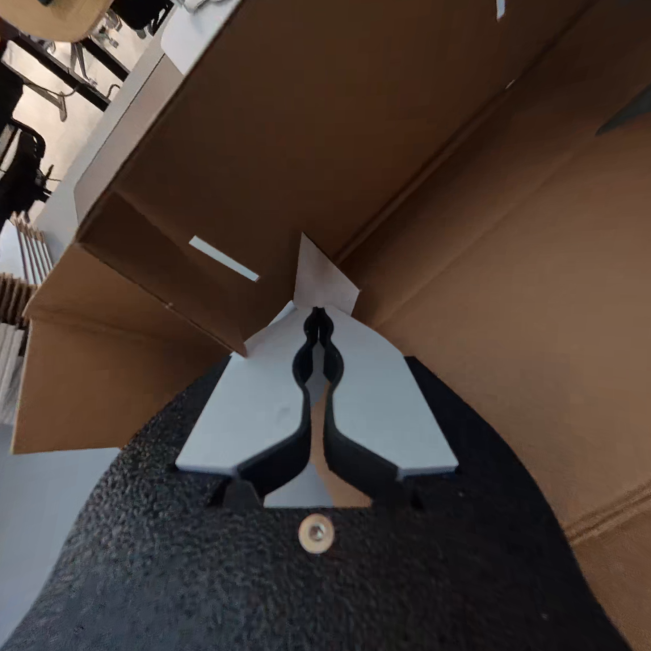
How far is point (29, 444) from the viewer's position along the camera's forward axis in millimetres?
94

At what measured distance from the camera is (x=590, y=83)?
13.3 cm

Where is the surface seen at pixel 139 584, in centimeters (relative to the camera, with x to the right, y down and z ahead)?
(-2.8, 3.9, 4.2)

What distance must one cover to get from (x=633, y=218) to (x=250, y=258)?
150mm

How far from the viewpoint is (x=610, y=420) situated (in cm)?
10.5

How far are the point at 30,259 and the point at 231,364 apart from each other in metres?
0.461

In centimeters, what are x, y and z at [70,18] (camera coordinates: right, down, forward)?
(-19.2, -23.0, 22.1)

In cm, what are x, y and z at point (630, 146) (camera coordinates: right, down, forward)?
(12.0, -7.0, 12.0)

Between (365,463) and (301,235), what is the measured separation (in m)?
0.101

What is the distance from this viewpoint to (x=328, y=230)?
0.477 ft

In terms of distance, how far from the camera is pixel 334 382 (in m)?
0.100

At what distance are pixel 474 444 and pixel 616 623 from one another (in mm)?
92

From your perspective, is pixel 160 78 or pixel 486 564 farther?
pixel 160 78

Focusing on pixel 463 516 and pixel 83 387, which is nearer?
pixel 463 516

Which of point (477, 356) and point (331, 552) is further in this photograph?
point (477, 356)

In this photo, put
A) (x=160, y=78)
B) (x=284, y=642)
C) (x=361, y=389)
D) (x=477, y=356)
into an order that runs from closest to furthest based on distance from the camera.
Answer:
(x=284, y=642), (x=361, y=389), (x=477, y=356), (x=160, y=78)

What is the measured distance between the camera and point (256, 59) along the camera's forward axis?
0.081 meters

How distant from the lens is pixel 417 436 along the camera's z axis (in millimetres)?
70

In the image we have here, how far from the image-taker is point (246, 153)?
0.315ft

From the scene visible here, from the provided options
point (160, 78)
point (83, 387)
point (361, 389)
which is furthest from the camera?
point (160, 78)

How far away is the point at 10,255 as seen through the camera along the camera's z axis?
39.3 centimetres

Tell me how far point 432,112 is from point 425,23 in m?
0.033

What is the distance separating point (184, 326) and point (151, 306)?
0.017m
